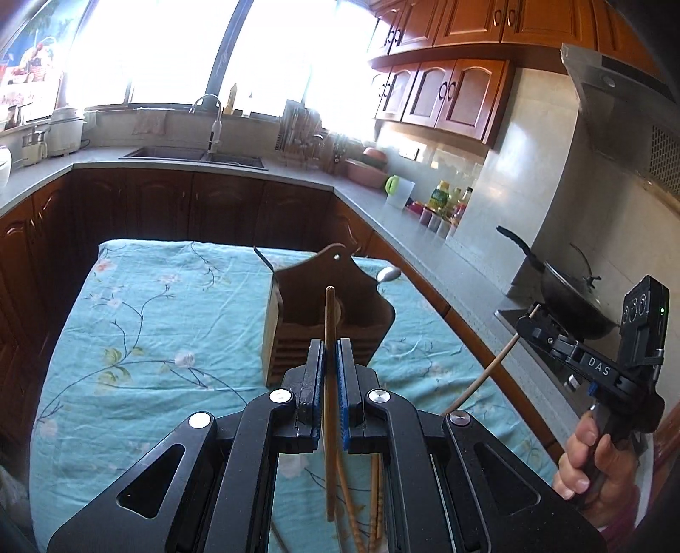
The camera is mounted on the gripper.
Estimate the extra distance from the camera to the worktop at 140,297 compared with the spot at pixel 300,270.
A: 5.7 cm
B: 9.0 cm

A

Estimate the extra distance from the camera to the spot at pixel 211,120 compared with the spot at pixel 537,240.
A: 75.1 cm
B: 52.1 cm

B

Estimate the extra distance from the camera to the spot at pixel 380,93 compared with the spot at pixel 296,383.
A: 77.1 cm
B: 51.0 cm
C: 116.3 cm
D: 175.7 cm

C

Estimate the extra distance from the camera to the spot at pixel 275,443 compared with the spot at pixel 499,473.
A: 18.7 cm
B: 2.1 cm
C: 9.0 cm
D: 4.4 cm

B

What distance separates the worktop at 140,297 from the spot at pixel 296,383?
A: 11.2 cm
B: 41.7 cm
C: 21.7 cm

B

need distance the spot at pixel 211,120 to the spot at pixel 499,473
A: 274.5 cm
B: 764.0 cm
C: 164.6 cm
D: 458.0 cm

C

